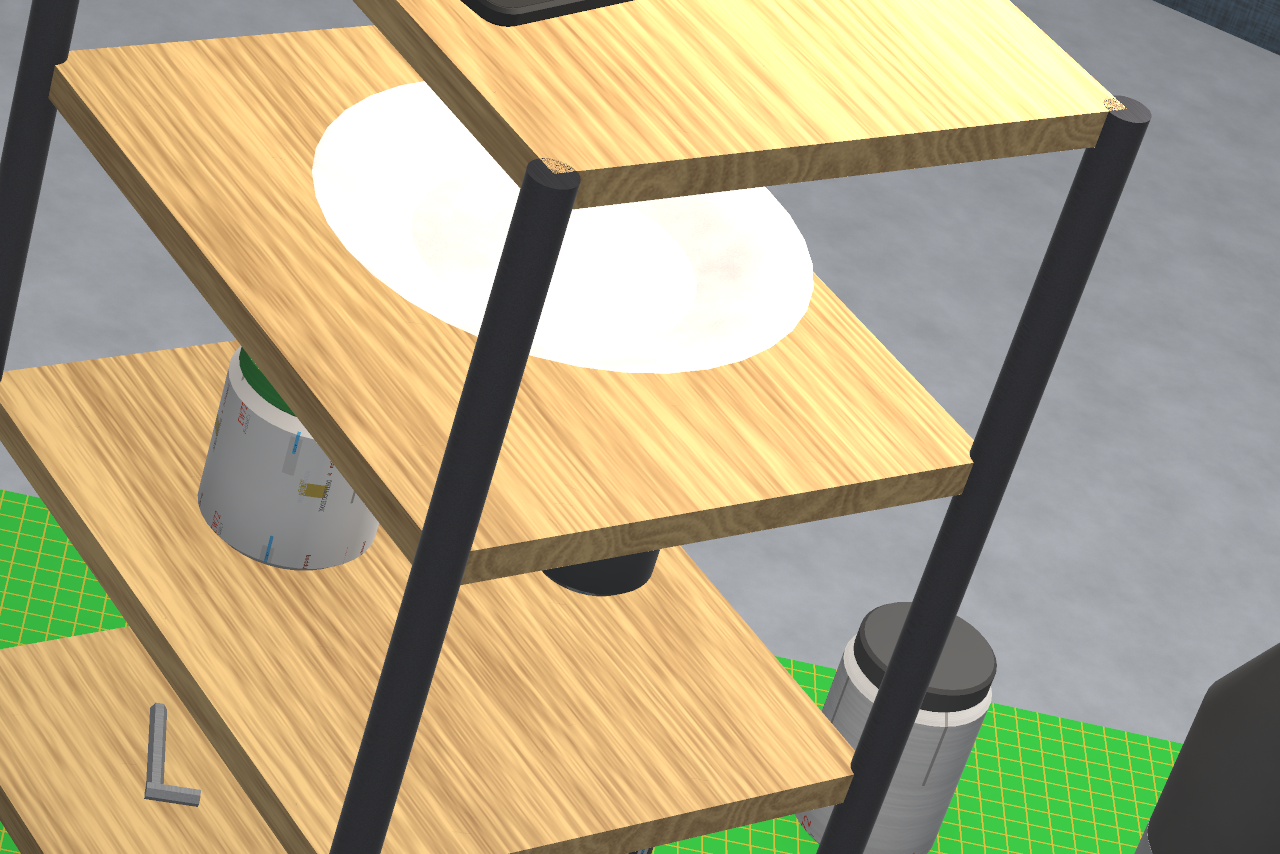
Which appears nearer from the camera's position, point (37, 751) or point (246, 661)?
point (246, 661)

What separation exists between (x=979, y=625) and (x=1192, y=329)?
61.5 cm

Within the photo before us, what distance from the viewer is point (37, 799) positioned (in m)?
1.86

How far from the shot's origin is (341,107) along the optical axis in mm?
1746

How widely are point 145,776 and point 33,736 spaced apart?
0.190 feet

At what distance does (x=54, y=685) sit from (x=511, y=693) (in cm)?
30.6

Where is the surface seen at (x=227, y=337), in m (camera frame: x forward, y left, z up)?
(3.381, 0.358, 0.078)

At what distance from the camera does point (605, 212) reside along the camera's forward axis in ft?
5.66

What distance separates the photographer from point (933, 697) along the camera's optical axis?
1937mm

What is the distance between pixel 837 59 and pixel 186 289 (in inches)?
77.11

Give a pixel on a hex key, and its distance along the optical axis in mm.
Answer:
(158, 764), 1888 mm

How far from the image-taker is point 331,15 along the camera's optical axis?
12.725ft

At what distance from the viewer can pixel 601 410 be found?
5.267 ft

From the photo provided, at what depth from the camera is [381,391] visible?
5.169 feet

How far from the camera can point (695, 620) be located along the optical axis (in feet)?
5.93

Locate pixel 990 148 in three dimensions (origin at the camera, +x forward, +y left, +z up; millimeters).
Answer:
(1523, -137, 109)

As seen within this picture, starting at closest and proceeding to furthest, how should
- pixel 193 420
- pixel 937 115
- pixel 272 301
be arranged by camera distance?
pixel 937 115
pixel 272 301
pixel 193 420
